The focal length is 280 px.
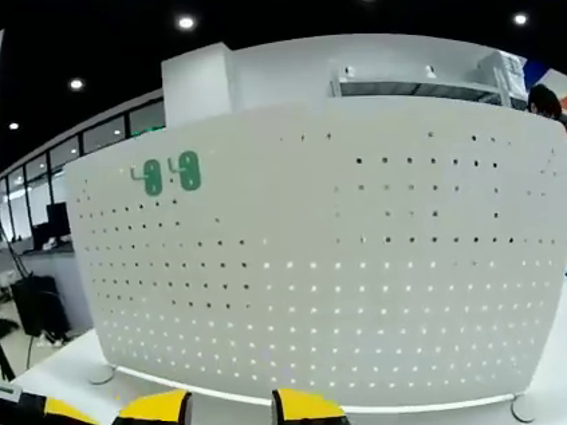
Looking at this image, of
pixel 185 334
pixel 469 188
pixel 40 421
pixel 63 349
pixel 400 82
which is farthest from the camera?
pixel 400 82

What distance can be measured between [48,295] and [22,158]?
4373 mm

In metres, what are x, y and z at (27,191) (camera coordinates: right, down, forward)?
(-4.988, -0.696, 3.942)

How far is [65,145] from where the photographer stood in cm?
371.3

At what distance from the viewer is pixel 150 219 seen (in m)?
0.32

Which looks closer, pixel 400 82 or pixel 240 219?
pixel 240 219

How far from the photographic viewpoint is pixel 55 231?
2060mm

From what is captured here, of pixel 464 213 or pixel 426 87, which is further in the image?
pixel 426 87

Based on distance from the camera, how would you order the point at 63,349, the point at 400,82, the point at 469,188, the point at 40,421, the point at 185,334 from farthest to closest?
1. the point at 400,82
2. the point at 63,349
3. the point at 185,334
4. the point at 469,188
5. the point at 40,421

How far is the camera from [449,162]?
250 mm

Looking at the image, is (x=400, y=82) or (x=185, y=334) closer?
(x=185, y=334)

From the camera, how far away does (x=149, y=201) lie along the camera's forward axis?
321 mm

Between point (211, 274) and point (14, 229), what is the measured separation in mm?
6672

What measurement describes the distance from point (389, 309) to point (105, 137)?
14.606 ft

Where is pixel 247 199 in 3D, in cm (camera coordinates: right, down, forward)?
(-3.8, -1.4, 29.6)

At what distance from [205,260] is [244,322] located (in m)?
0.09

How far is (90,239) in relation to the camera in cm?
35.3

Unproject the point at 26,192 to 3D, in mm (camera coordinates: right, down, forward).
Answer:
(-5007, -671, 3918)

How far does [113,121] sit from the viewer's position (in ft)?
11.49

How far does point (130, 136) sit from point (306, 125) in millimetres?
3968

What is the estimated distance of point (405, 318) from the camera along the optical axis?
0.28 m

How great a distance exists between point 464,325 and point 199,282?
325mm

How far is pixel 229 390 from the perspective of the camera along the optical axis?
0.34 m
